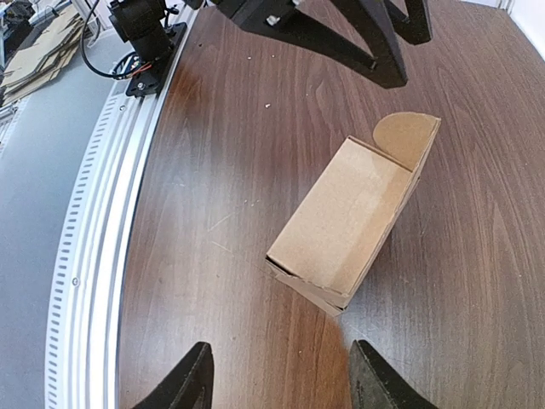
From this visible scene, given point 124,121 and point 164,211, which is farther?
point 124,121

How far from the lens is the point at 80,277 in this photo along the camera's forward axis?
30.1 centimetres

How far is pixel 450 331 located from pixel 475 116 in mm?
301

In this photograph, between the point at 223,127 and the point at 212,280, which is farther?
the point at 223,127

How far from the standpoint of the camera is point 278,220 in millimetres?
306

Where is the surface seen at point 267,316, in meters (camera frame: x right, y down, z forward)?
(-0.009, 0.110, 0.267)

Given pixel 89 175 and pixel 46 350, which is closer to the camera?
pixel 46 350

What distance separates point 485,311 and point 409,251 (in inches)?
4.34

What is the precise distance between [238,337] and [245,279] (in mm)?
59

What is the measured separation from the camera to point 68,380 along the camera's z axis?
24.7 centimetres

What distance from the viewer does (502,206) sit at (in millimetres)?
277

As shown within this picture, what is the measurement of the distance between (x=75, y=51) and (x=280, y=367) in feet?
2.579

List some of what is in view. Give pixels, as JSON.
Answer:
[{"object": "box", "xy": [345, 222]}]

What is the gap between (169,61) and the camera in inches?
17.14

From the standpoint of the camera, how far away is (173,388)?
6.2 cm

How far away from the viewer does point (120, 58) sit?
48.0 cm

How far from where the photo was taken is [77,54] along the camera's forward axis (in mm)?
539

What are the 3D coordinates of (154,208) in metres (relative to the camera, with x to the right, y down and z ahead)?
(-0.148, 0.007, 0.330)
